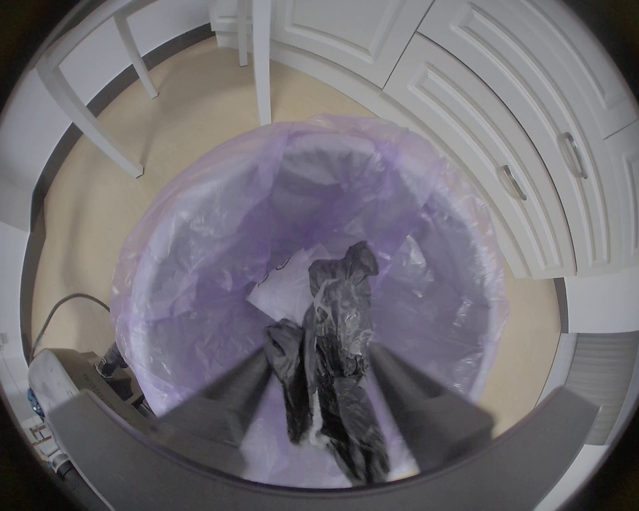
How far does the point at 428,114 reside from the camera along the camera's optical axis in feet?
0.99

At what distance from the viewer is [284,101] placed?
362mm

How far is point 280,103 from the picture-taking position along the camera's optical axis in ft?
1.18

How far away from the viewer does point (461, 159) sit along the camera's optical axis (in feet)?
1.09

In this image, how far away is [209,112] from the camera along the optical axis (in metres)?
0.32

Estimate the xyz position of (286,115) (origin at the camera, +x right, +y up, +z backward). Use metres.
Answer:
(-0.083, 0.354, -0.355)

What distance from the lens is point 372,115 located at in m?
0.40

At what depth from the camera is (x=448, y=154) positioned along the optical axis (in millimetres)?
356

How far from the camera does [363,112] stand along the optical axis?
0.40 metres

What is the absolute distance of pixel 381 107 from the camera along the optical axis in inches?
14.72
